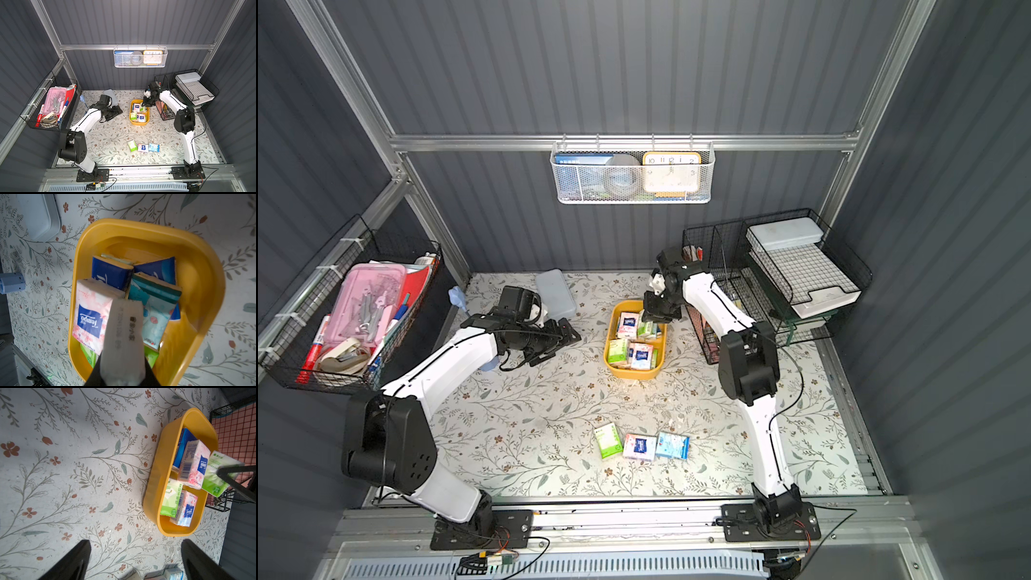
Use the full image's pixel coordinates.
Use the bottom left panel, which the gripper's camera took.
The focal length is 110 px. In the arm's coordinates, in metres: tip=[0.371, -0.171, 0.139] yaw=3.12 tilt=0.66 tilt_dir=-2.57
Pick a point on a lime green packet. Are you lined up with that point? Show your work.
Lime green packet: at (213, 478)
Where the gripper would land if lowered straight down: (97, 506)
Offset right in the picture ≈ 0.201 m
Offset up in the picture ≈ 0.047 m
Picture right, in the arm's axes = (cos(yaw), sin(yaw)) = (cos(3.12), sin(3.12)) = (-1.000, 0.022)
Picture up, in the arm's axes = (-sin(yaw), cos(yaw)) = (-0.022, -1.000)
Move = offset right × picture right + offset up × picture up = 0.201 × (-1.000, 0.022) + 0.047 × (-0.022, -1.000) = (-0.202, -0.043) m
Target = tip + move = (0.371, -0.171) + (-0.202, -0.043) = (0.169, -0.214) m
Distance to move = √((-0.202)² + (-0.043)²) = 0.207 m
Lined up (within 0.02 m)? 0.207 ≥ 0.02, so no
